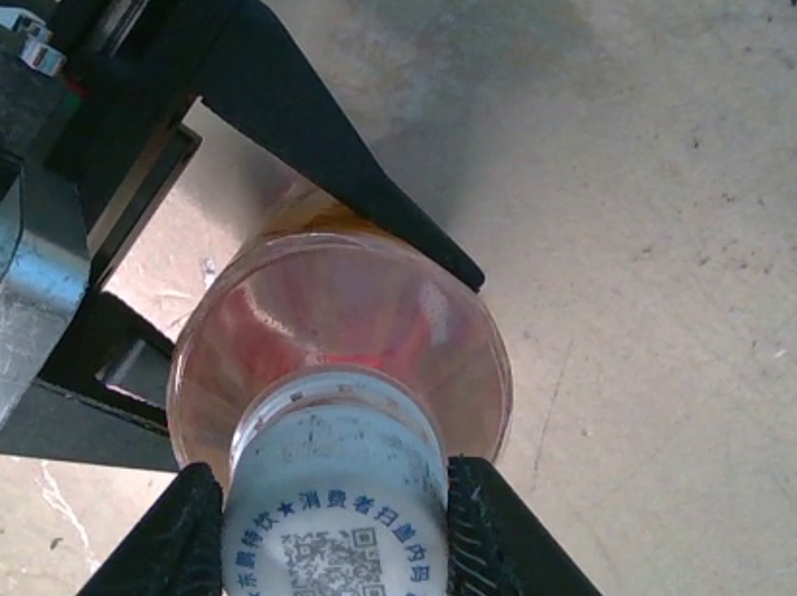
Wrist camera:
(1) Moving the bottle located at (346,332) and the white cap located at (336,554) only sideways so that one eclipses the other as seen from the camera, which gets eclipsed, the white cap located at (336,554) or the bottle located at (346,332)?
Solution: The bottle
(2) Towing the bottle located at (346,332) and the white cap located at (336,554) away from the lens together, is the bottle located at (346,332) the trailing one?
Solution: No
